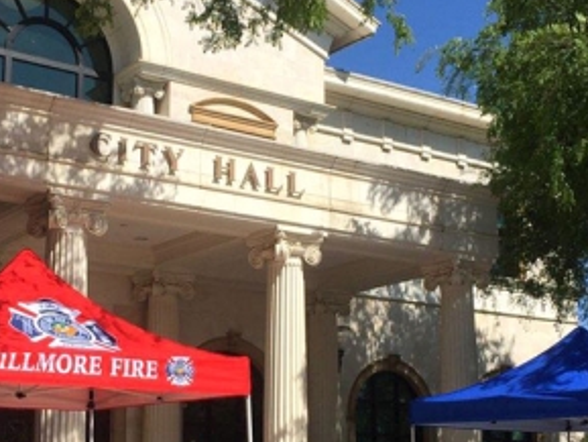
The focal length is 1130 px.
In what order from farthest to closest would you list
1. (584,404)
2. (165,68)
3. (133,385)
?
(165,68) → (584,404) → (133,385)

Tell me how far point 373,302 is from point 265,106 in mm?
6016

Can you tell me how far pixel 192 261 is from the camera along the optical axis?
19841 mm

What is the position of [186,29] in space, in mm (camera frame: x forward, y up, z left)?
(19497, 3268, 1853)

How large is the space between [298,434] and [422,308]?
9213 millimetres

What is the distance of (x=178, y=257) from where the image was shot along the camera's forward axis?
64.1 feet

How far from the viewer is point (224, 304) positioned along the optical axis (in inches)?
857

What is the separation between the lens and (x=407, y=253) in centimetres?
1886

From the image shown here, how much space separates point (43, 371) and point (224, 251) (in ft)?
29.7

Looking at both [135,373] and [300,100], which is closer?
[135,373]

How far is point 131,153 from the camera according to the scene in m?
15.6

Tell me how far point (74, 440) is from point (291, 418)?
375 centimetres

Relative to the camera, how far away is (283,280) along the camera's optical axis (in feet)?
56.0

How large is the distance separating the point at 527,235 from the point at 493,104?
2964 millimetres

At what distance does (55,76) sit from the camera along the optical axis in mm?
18654

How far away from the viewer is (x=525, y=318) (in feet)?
89.0

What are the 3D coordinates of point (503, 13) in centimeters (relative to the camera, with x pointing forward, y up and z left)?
(1842, 329, -332)

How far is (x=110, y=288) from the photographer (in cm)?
2027

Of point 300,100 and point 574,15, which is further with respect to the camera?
point 300,100

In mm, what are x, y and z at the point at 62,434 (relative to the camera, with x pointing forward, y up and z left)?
(14083, -2697, 2928)

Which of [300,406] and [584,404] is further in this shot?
[300,406]

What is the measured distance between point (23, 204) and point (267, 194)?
367 cm

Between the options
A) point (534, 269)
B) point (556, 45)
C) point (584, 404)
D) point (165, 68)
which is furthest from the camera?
point (534, 269)
